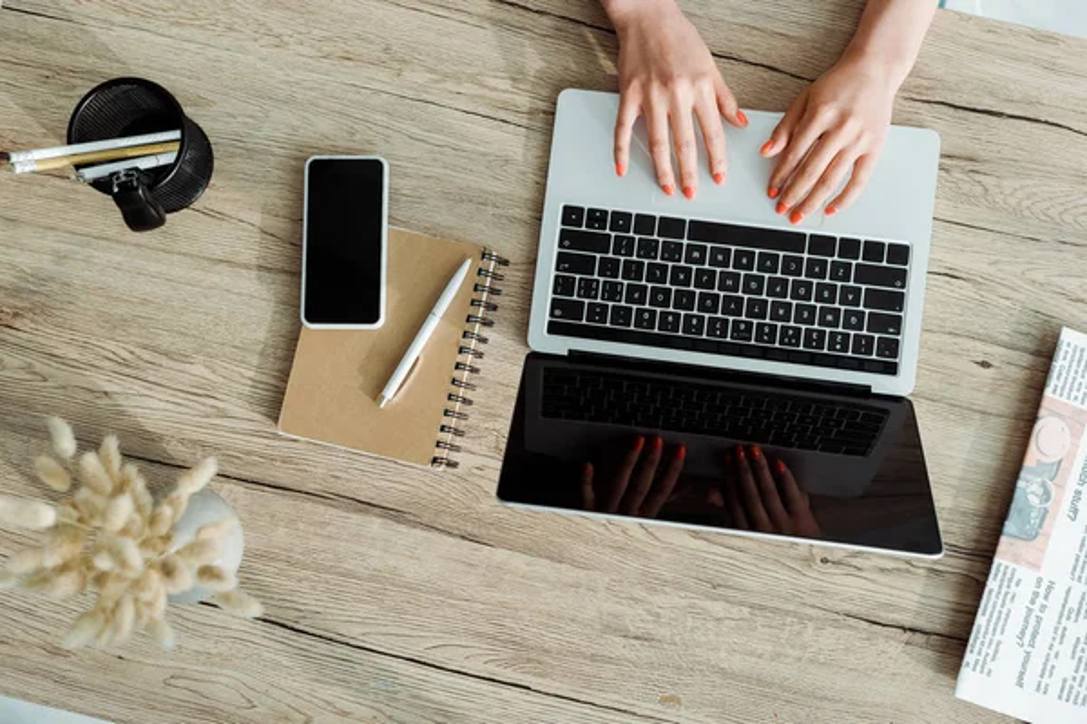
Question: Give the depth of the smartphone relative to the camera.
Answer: 89.8 centimeters

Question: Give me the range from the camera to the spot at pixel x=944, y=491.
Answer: 88.6 centimeters

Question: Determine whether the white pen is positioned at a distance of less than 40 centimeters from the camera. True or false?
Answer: False

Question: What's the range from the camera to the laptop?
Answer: 87.7 centimeters

